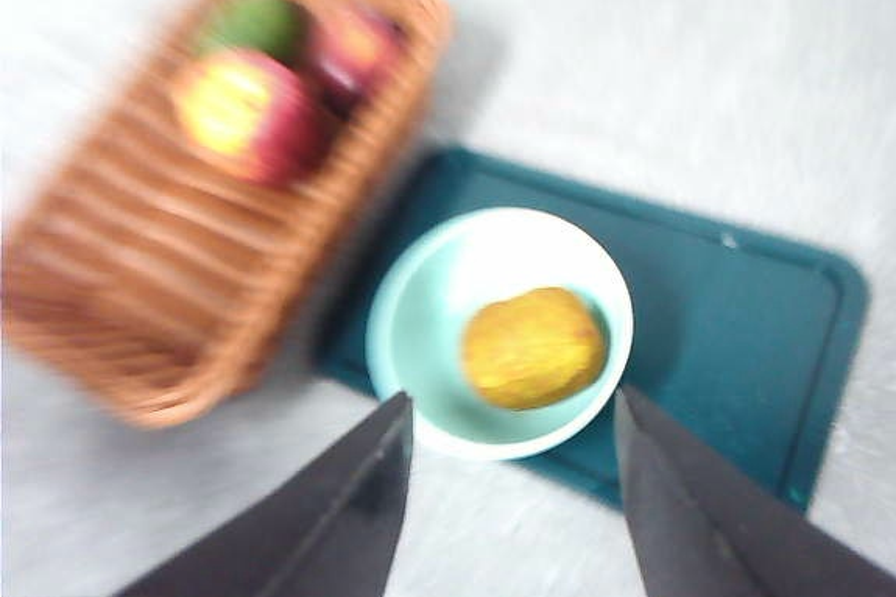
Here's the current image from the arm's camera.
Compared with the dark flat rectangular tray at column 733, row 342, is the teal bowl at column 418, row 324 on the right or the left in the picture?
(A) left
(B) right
(A)
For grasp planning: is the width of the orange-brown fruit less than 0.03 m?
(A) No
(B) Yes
(A)
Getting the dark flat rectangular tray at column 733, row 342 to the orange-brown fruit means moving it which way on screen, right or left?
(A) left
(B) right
(A)
